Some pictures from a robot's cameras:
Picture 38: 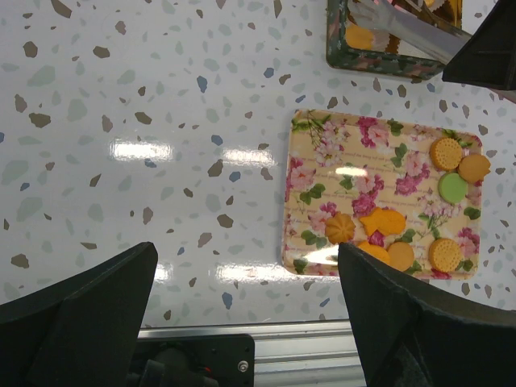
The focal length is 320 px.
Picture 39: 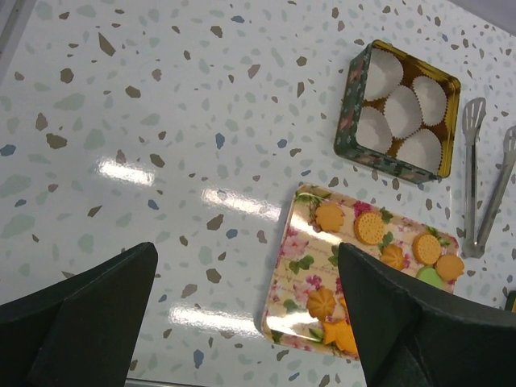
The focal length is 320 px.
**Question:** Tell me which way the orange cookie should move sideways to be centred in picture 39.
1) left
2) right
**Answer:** 1

